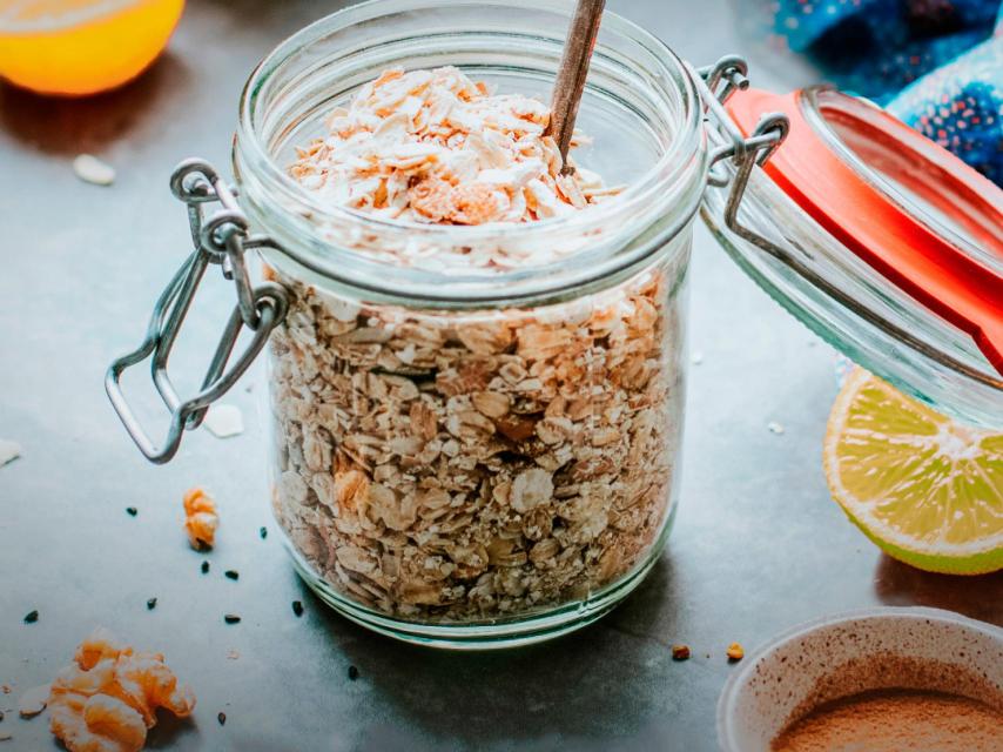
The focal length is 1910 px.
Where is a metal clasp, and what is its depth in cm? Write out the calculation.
Location: (177, 299)
Edge pixels: (159, 463), (231, 190)
Size in pixels = √((231 - 159)² + (463 - 190)²) = 282 px
Actual size ≈ 5.3 cm
Distance = focal length × actual size / size in pixels = 1910 × 5.3 / 282 = 35.9 cm
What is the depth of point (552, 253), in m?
0.34
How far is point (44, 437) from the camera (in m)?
0.44
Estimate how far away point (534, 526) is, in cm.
36.5
